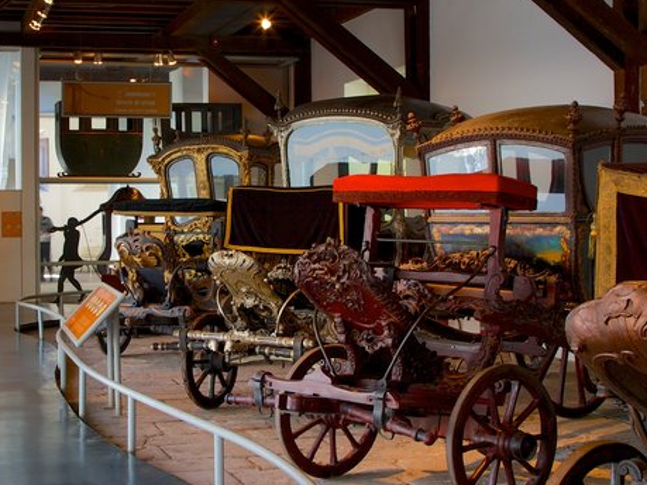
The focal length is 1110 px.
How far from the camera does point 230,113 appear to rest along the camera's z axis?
17.9 meters

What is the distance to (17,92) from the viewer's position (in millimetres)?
16935

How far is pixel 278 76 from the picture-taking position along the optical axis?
1947 cm

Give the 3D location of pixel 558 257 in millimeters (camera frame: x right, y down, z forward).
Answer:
(1526, 100, 7382)

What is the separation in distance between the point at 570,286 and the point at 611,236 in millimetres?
2656

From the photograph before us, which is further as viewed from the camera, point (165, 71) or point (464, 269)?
point (165, 71)

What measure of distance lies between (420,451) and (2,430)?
2597 millimetres

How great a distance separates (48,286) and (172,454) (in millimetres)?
13413

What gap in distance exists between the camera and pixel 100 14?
15989mm

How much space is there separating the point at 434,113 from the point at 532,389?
4964 mm

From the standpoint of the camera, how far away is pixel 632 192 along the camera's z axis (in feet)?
14.7

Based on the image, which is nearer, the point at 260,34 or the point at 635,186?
the point at 635,186

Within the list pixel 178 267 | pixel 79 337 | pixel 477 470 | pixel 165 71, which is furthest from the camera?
pixel 165 71

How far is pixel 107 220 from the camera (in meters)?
13.4

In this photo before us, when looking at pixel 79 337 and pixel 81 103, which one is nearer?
pixel 79 337

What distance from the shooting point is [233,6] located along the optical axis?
1459 cm

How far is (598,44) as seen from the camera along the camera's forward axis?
10086 millimetres

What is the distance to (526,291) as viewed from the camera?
6.07 metres

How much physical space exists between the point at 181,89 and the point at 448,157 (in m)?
12.7

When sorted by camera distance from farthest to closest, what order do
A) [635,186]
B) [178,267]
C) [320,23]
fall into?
1. [320,23]
2. [178,267]
3. [635,186]

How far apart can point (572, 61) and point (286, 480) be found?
6927 mm

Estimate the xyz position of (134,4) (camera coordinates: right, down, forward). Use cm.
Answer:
(-265, -333, 1543)

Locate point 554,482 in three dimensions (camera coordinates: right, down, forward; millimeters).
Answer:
(722, 755, 3528)
